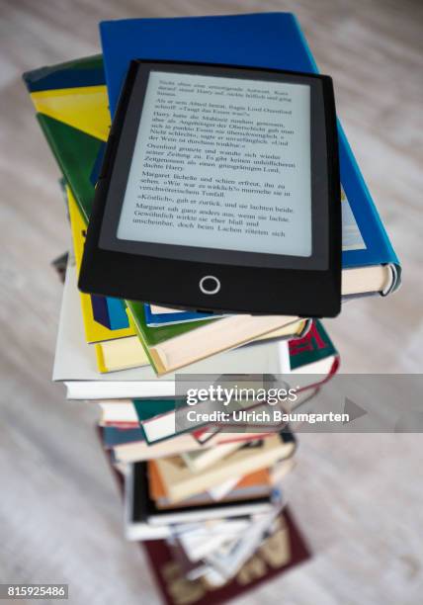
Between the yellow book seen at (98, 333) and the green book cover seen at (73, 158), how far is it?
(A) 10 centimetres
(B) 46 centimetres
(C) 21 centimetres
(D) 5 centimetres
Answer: A
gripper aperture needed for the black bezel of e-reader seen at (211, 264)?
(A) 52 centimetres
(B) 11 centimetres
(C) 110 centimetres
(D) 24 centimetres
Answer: B
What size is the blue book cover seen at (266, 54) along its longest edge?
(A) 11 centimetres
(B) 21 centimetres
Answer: B
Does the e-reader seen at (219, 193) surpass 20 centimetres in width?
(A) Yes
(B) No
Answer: B
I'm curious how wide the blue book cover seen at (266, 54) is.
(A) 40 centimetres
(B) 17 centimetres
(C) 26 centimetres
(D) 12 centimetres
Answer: D
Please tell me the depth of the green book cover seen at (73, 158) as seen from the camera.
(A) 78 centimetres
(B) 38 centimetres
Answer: B
